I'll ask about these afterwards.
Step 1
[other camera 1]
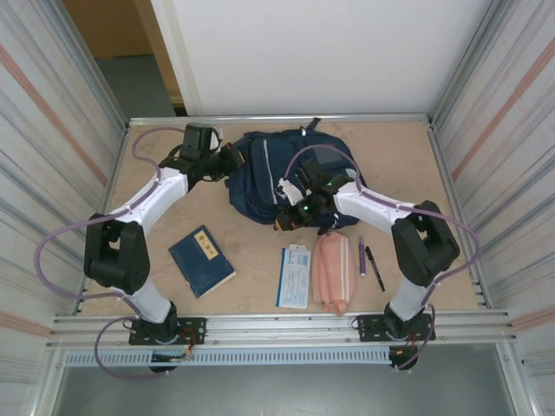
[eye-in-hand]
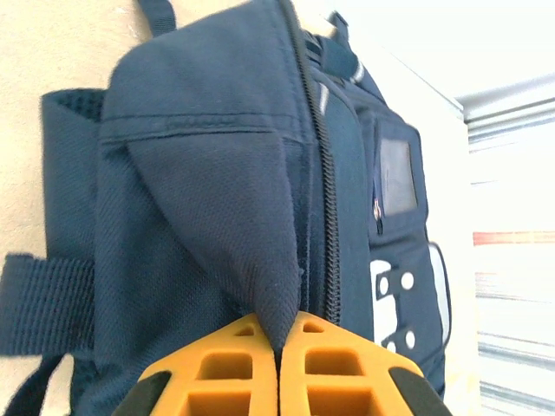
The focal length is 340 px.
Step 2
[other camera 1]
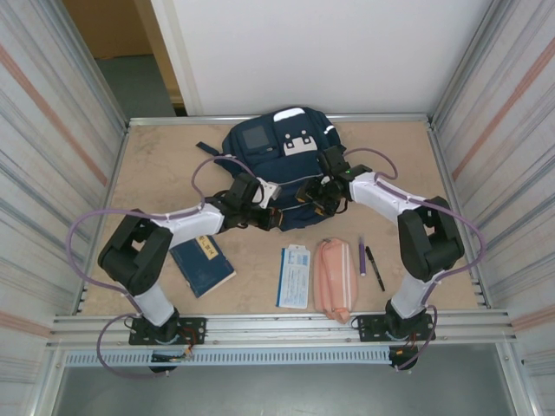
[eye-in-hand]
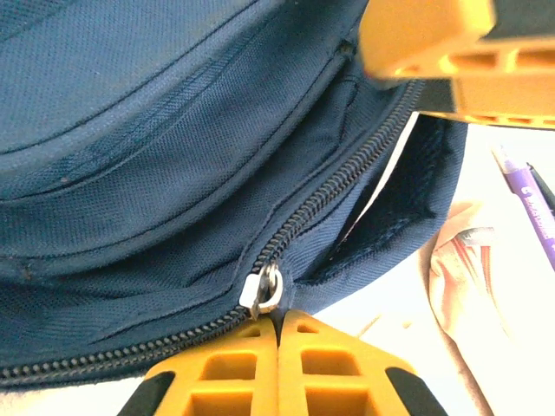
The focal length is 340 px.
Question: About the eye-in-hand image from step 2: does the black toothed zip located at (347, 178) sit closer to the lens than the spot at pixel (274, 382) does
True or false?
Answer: False

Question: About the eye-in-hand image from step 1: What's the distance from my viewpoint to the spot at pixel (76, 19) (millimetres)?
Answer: Roughly 227 mm

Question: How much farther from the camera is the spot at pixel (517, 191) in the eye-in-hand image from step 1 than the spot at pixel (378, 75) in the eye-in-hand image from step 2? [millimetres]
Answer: 574 mm

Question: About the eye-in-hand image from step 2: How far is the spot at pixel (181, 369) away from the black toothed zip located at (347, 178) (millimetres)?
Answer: Roughly 59 mm

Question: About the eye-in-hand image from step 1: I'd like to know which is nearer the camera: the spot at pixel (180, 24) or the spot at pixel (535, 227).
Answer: The spot at pixel (180, 24)

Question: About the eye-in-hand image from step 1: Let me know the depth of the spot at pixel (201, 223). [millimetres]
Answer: Roughly 88 mm

